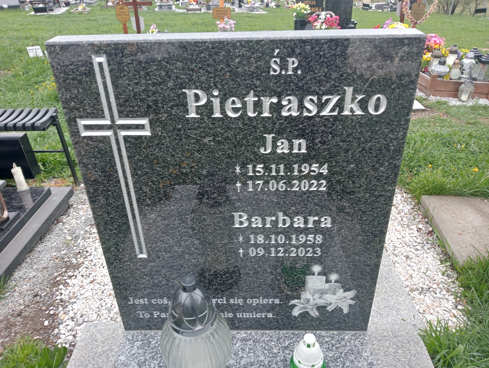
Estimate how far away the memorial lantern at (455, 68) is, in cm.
366.6
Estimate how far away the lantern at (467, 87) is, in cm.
356.8
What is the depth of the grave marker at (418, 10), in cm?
581.1
